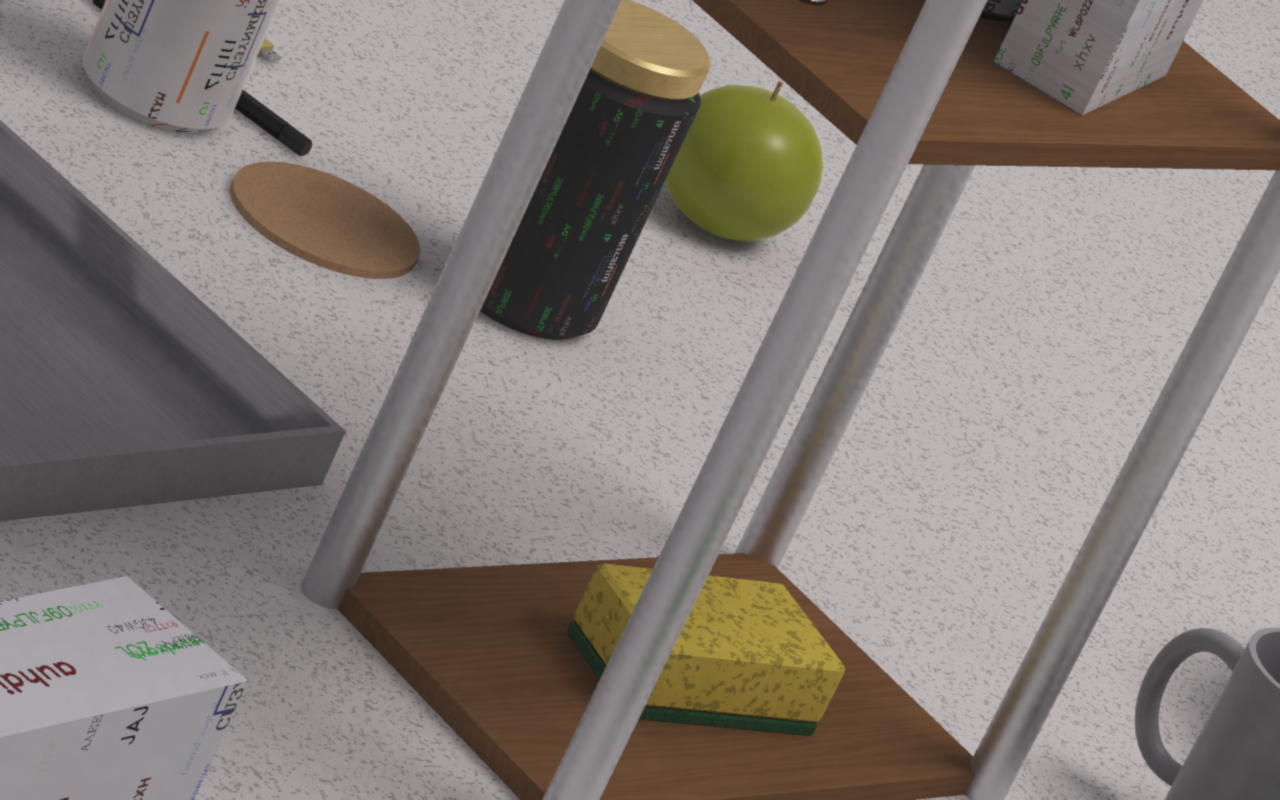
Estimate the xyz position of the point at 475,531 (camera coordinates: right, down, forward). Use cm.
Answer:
(-6.7, 5.4, 239.8)

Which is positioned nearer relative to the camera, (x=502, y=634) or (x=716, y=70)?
(x=502, y=634)

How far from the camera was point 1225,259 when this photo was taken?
9.836 feet

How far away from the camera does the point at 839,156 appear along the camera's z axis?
290.6cm

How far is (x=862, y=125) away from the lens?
6.866ft

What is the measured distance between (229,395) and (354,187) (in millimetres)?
248

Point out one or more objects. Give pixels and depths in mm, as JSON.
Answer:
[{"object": "jar", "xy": [601, 177], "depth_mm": 2540}, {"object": "mug", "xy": [1232, 727], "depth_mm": 2352}]

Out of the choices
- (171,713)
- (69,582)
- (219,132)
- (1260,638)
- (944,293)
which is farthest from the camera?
(944,293)

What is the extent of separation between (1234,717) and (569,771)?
0.310m

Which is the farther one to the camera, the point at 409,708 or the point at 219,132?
the point at 219,132

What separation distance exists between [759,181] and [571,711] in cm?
50.1

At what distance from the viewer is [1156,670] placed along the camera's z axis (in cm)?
240.6

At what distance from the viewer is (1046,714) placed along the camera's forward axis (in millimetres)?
2357

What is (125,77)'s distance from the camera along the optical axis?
2.597 meters

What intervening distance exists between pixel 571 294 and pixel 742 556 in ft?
0.573

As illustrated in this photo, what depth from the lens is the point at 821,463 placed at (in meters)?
2.438

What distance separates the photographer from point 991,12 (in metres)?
2.224

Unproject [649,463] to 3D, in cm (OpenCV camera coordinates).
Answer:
(0.4, 2.7, 251.9)
